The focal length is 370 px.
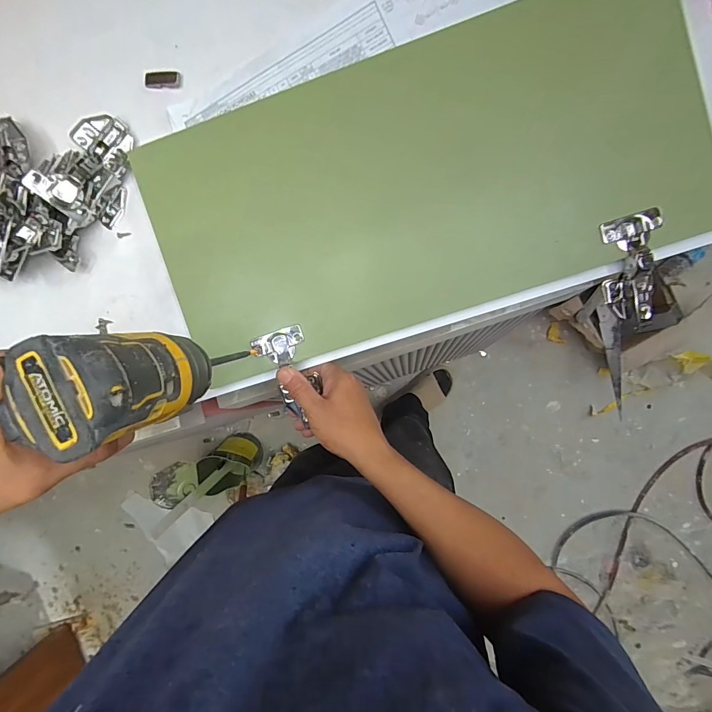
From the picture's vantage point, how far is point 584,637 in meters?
0.277

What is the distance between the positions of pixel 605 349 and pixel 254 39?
3.813 ft

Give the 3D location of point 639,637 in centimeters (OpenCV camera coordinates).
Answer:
(102.6, 101.7, 134.4)

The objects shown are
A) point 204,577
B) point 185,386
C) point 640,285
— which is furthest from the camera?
point 640,285

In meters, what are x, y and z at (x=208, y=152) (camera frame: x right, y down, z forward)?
(-0.164, -0.226, 0.413)

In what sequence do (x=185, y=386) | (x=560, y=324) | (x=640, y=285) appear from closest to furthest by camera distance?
(x=185, y=386)
(x=640, y=285)
(x=560, y=324)

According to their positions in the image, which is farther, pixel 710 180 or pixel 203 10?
pixel 203 10

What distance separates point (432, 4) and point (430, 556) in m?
0.580

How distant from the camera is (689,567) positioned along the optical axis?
1314 mm

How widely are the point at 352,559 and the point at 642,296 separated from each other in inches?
15.96

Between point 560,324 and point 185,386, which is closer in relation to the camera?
point 185,386

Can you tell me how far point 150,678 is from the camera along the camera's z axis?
0.207m

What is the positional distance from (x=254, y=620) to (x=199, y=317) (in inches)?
12.71

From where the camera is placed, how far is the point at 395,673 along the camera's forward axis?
8.16 inches

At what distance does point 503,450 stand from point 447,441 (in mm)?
197

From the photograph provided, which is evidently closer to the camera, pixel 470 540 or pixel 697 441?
pixel 470 540

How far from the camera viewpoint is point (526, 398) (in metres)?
1.292

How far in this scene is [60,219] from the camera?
0.414 meters

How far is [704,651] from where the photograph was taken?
4.433 ft

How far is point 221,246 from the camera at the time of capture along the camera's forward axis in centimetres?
44.3

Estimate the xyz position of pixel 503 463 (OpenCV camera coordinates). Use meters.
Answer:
(0.530, 0.386, 1.331)

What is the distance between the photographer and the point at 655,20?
379 millimetres

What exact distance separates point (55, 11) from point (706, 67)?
0.733m
